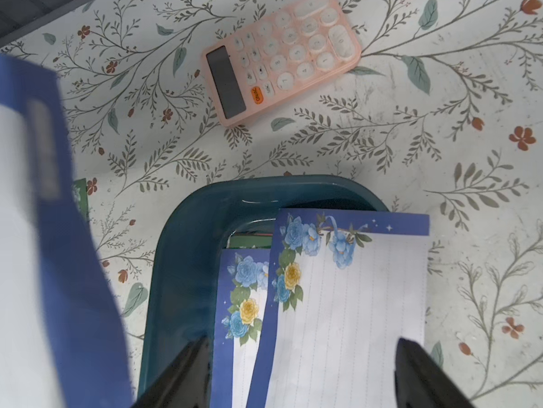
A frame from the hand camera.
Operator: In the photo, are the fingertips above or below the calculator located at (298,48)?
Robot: Below.
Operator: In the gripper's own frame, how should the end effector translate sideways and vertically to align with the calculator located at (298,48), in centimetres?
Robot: Left by 0.9 centimetres, up by 6.5 centimetres.
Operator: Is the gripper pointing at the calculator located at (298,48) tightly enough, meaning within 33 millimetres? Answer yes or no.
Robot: No.
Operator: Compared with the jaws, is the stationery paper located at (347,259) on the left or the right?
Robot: Right.
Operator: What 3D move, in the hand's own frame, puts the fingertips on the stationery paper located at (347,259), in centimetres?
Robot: Right by 2.5 centimetres, down by 3.8 centimetres, forward by 9.0 centimetres.
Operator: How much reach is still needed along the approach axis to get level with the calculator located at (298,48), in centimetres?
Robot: 24.0 centimetres.
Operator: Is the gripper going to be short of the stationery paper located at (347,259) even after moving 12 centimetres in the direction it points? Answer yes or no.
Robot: No.
